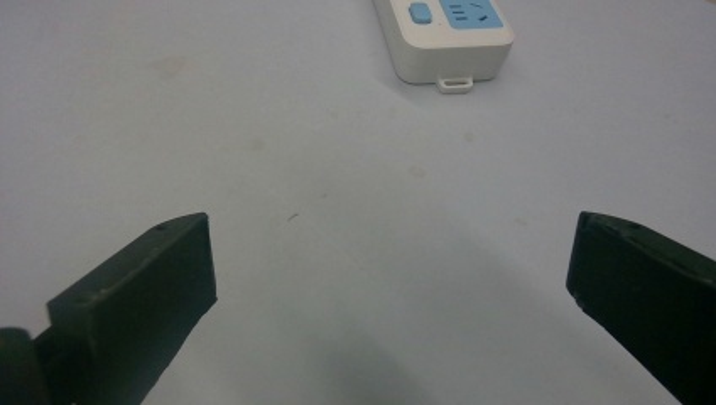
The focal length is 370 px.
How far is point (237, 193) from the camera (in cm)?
18.6
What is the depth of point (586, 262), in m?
0.086
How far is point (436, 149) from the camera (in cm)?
20.9
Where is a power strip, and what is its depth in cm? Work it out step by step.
Position in the image: (448, 36)
Opposite edges: (389, 46), (510, 46)
Apparent size = 510 - 389 = 121 px
Physical size ≈ 7.4 cm
Distance = focal length * physical size / apparent size = 370 * 7.4 / 121 = 22.6 cm
